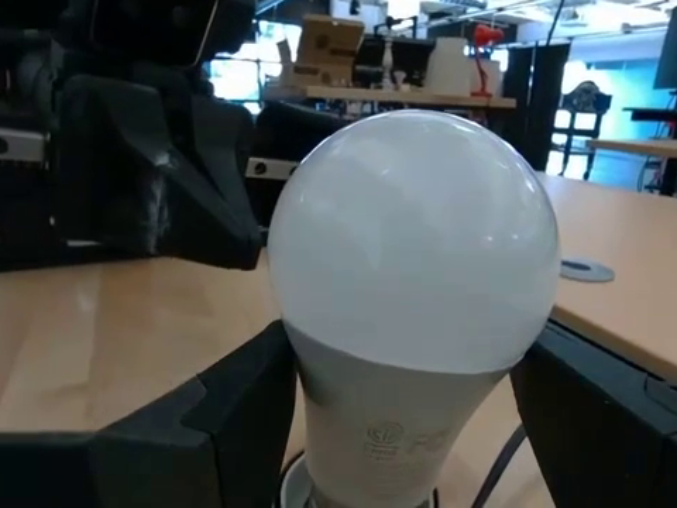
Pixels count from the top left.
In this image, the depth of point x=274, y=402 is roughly nine centimetres.
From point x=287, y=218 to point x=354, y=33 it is two hundred fifteen centimetres.
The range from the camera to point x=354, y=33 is two hundred centimetres.
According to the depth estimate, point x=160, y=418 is six centimetres from the camera.
